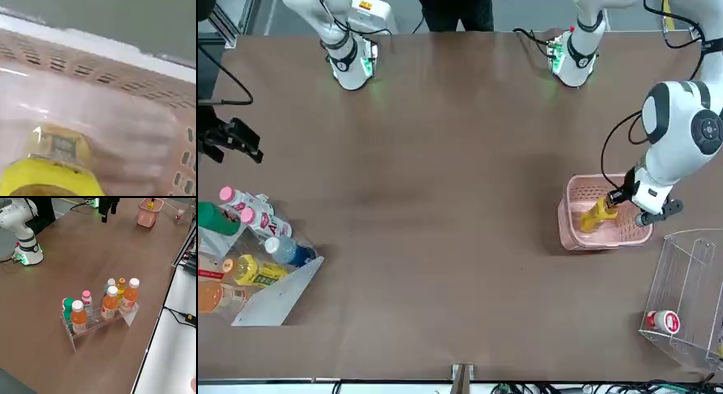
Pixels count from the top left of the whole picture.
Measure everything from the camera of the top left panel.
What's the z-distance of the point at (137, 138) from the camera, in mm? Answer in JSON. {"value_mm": 349}
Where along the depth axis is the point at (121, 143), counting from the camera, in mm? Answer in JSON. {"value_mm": 348}
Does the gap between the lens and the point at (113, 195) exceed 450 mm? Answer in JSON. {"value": false}
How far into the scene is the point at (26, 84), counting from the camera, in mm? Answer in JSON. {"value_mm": 334}
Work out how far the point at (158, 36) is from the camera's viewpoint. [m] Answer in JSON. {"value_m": 0.354}
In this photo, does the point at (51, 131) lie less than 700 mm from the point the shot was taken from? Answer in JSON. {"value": true}
